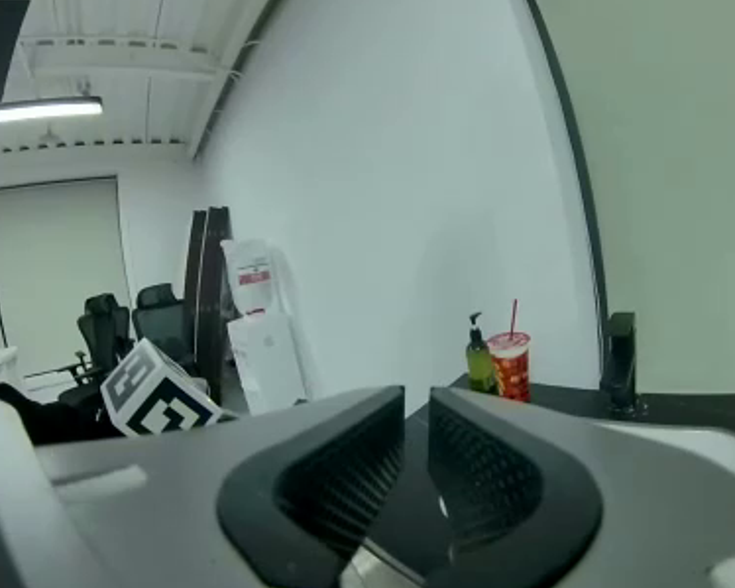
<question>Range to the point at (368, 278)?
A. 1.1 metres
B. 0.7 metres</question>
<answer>A.</answer>
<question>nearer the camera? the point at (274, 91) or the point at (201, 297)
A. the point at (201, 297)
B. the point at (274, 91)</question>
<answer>B.</answer>
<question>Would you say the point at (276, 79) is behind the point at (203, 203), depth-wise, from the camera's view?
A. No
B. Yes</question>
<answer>A.</answer>
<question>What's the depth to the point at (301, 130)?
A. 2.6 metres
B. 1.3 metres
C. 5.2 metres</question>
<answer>B.</answer>
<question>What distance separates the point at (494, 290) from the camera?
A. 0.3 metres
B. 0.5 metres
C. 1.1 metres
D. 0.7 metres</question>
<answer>D.</answer>
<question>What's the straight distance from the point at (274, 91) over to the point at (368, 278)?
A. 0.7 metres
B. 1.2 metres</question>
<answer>B.</answer>
